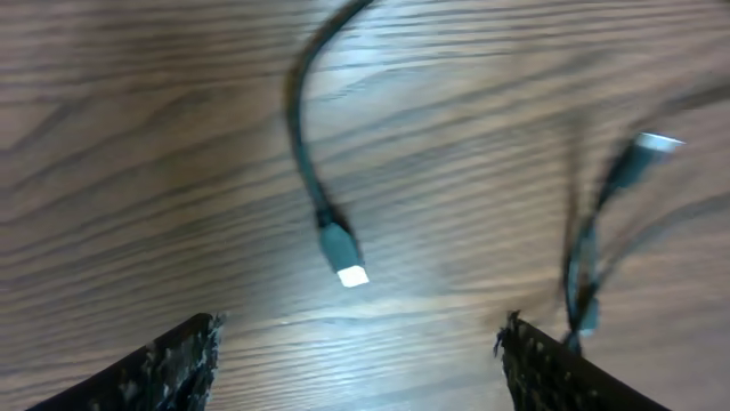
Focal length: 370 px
Prompt: Report the depth value at the silver-tipped plug at [351, 272]. Give it in meters. Roughly is fine.
Response: about 0.19 m

Prompt: Depth check: is pixel [221, 364] in front of pixel [343, 41] from the camera's point of view?
Response: no

Prompt: Depth of pixel [48, 347] from the viewer (meters)? Roughly is fine.
Response: about 0.18 m

